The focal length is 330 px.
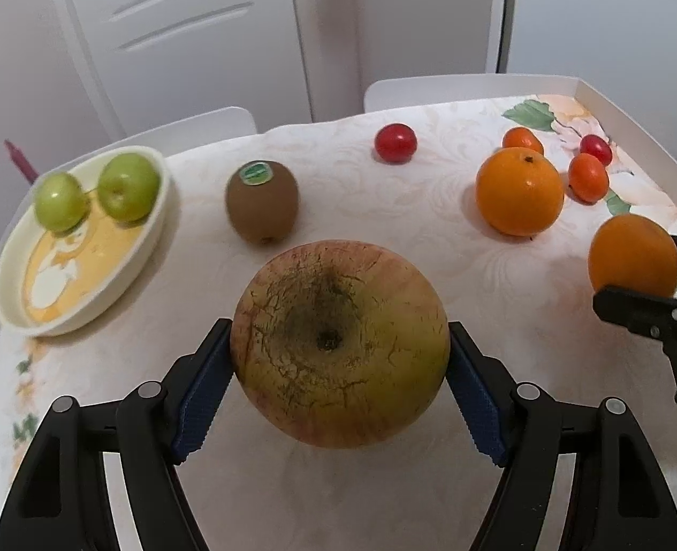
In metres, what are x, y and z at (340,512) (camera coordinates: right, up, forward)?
(0.001, -0.105, 0.118)

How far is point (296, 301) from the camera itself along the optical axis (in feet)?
0.298

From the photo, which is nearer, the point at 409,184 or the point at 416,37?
the point at 409,184

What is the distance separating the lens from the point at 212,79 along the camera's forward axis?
92.8 cm

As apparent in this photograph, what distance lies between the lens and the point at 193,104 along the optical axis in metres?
0.986

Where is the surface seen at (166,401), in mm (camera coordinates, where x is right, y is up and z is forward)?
(-43, -33, 71)

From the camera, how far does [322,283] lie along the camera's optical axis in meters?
0.092

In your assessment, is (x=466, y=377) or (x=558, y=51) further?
(x=558, y=51)

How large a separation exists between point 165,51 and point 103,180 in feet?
3.212

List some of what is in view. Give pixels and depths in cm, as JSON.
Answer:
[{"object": "big yellow-red apple", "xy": [340, 340], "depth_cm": 8.7}, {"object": "kiwi", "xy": [263, 203], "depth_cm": 18.5}, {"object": "bench", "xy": [343, 500], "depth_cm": 12.1}, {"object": "cream dish", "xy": [97, 268], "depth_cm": 20.2}]

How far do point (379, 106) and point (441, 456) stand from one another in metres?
0.277

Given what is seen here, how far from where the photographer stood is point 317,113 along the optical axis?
3.699ft

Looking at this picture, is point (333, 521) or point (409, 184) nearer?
point (333, 521)

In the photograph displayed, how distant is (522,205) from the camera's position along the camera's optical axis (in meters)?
0.162

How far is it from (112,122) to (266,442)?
1.311m

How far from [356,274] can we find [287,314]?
0.022 metres

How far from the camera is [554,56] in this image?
30.1cm

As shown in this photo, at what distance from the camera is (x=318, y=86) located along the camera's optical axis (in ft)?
3.379
